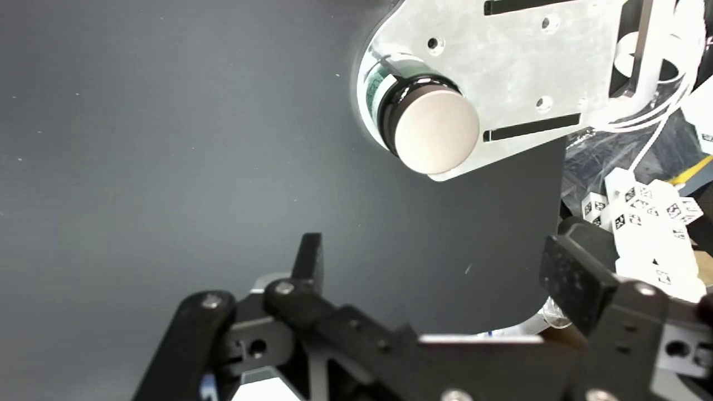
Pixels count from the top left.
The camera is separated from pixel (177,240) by 42.2 cm.
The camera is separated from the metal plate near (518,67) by 36.2 cm.
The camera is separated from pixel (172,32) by 33.1 cm.
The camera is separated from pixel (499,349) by 9.3 cm.
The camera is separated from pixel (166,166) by 38.4 cm.
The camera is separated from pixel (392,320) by 52.2 cm.
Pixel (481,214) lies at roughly 46.1 cm from the camera.
